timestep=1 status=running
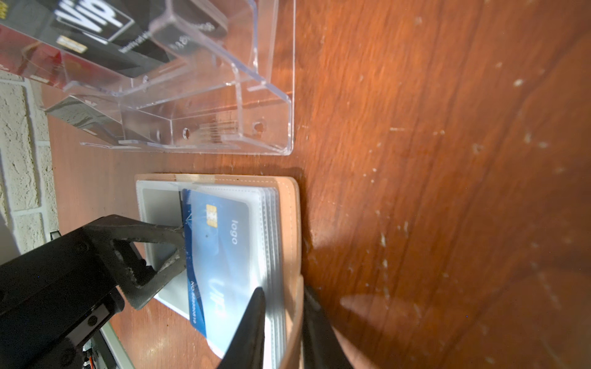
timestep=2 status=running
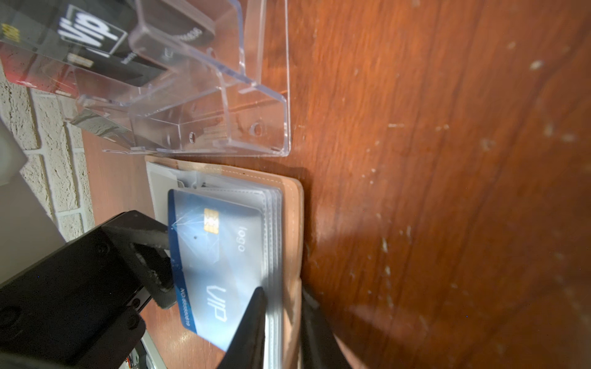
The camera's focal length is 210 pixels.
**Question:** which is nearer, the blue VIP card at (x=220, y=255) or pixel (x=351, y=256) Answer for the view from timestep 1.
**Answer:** Pixel (x=351, y=256).

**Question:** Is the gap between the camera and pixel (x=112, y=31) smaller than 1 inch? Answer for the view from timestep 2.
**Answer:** No.

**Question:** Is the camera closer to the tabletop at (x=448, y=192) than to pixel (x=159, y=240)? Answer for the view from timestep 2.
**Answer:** Yes.

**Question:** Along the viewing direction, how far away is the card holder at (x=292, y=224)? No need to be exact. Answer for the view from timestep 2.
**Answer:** Roughly 4 inches.

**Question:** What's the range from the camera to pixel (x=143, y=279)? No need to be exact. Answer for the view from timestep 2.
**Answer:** Roughly 5 inches.

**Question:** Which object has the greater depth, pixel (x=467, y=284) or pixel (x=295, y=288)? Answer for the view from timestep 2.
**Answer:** Pixel (x=295, y=288).

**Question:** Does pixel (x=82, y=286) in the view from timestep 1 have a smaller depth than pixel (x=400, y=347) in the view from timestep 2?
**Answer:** No.

